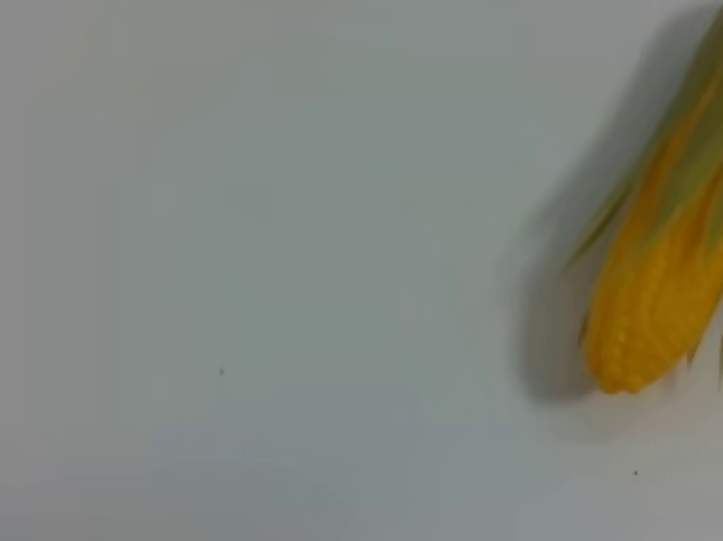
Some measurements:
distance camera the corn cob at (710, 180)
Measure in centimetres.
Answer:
Estimated at 28cm.
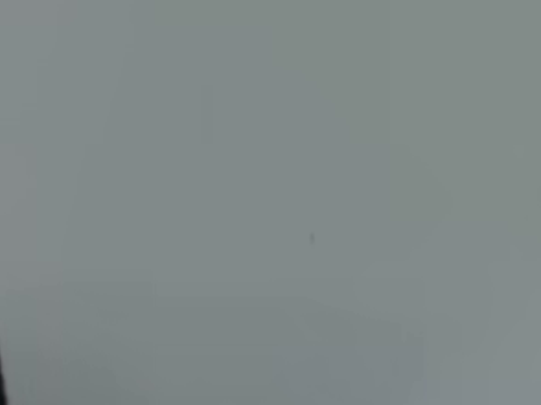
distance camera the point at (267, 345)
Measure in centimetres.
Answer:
Estimated at 31cm.
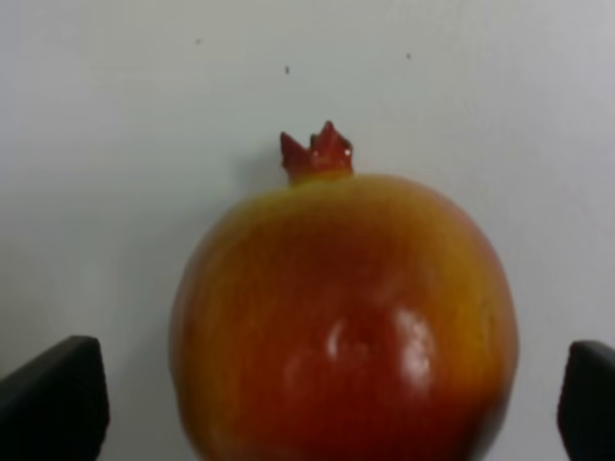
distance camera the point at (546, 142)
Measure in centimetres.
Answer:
Estimated at 15cm.
